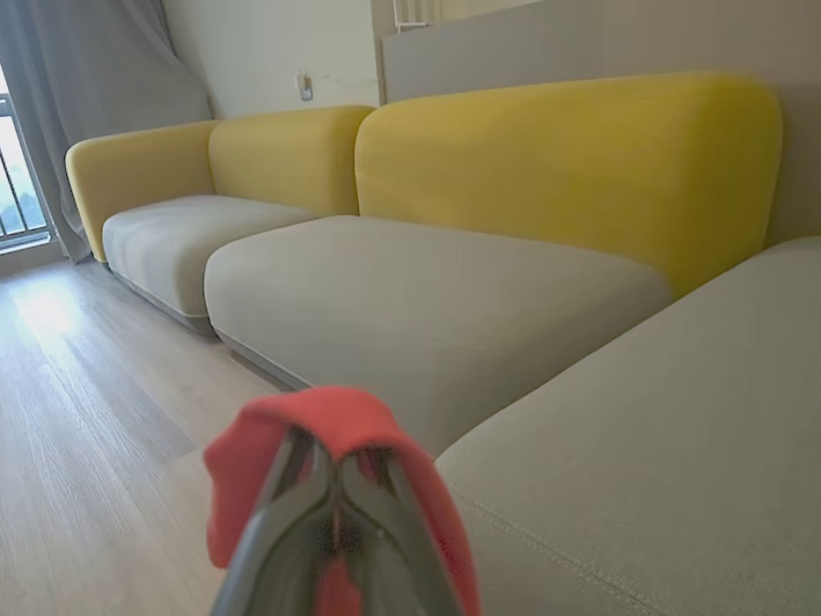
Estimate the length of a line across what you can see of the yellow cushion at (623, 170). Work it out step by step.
Actual span: about 115.7 cm
Endpoints: (362, 127), (773, 196)
Span in the image = sqrt((773 - 362)^2 + (196 - 127)^2) = 417 px
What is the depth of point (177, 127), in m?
2.82
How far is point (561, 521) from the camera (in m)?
0.51
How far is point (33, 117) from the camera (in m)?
3.22
